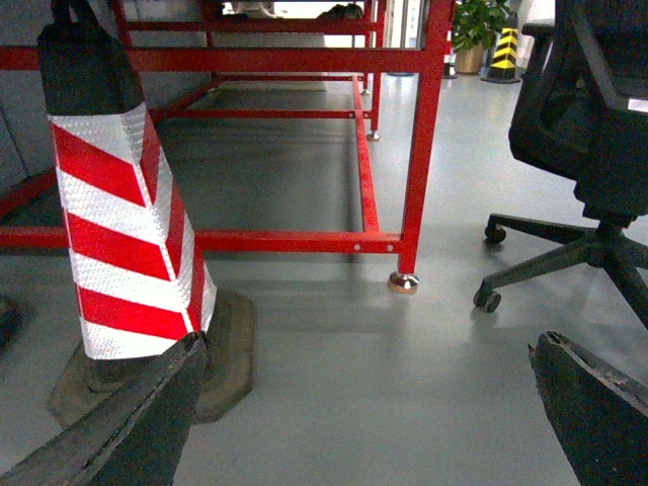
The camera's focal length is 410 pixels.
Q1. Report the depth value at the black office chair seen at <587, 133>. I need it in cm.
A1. Approximately 78.3 centimeters

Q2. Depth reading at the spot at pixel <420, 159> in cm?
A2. Approximately 87.4 centimeters

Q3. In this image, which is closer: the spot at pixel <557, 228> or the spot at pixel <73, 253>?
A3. The spot at pixel <73, 253>

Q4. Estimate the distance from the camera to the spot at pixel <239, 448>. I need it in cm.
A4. Approximately 68.6 centimeters

